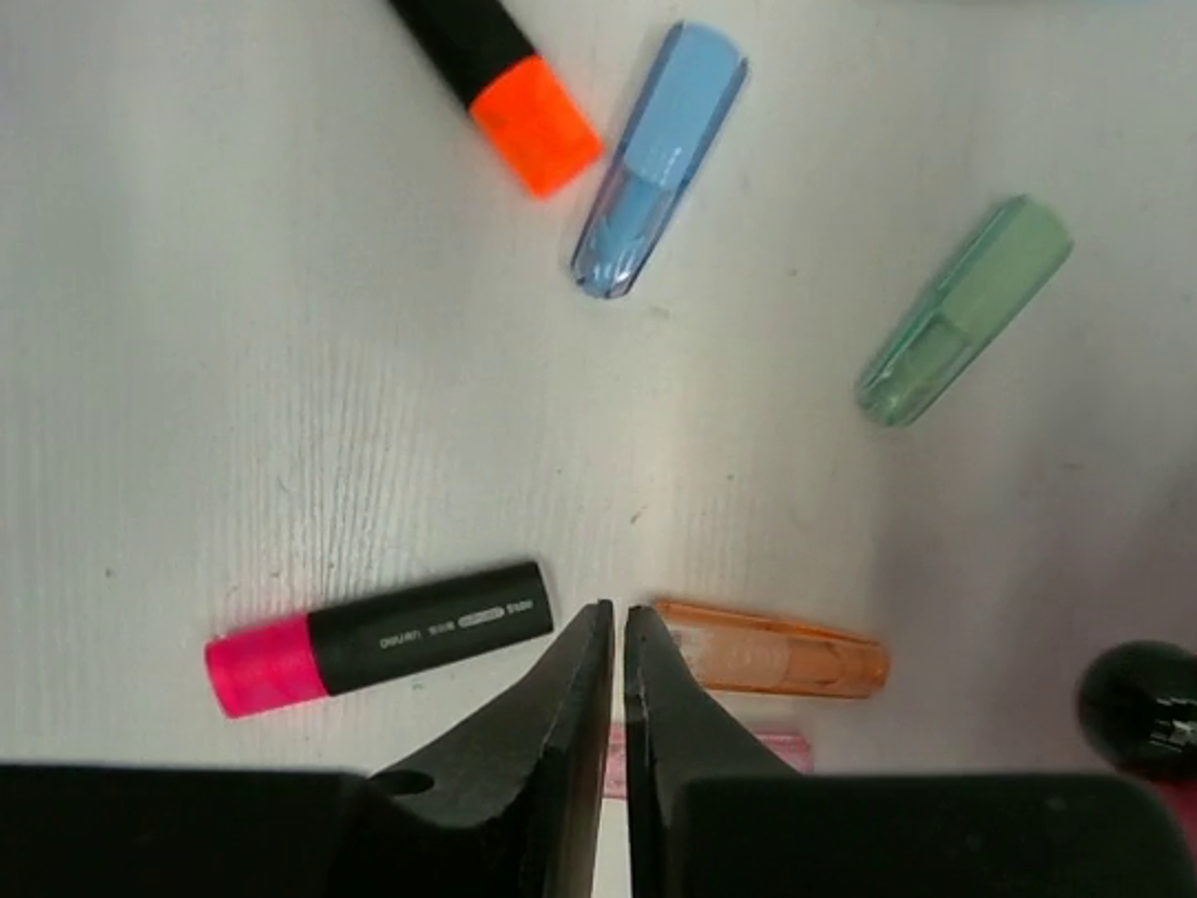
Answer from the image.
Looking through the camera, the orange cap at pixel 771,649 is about 11.1 inches away.
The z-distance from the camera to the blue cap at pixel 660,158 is 10.2 inches.
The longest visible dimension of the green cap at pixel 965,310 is 3.4 inches.
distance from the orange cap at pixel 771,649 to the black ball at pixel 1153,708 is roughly 4.8 inches
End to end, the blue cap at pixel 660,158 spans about 3.4 inches.
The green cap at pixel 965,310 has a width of 1.0 inches.
